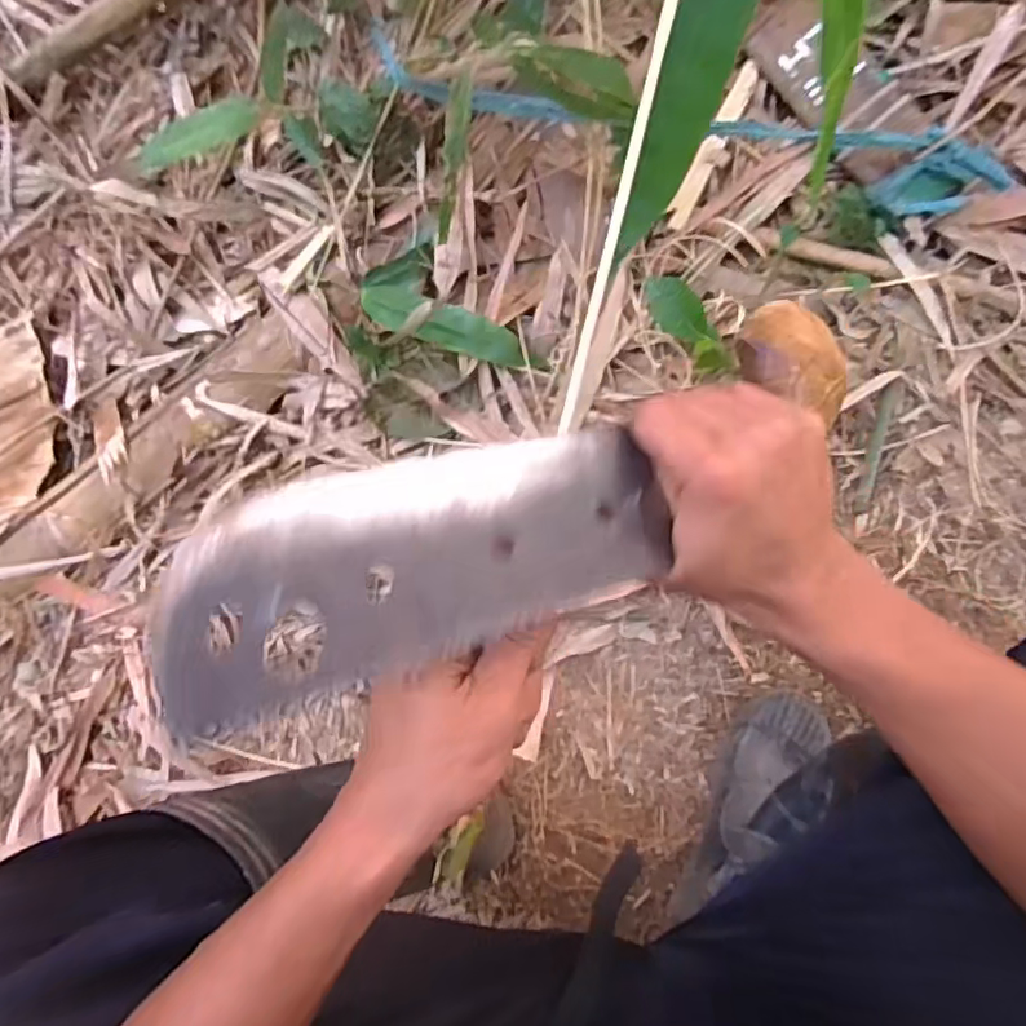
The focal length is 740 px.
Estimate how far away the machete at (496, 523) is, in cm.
31.2
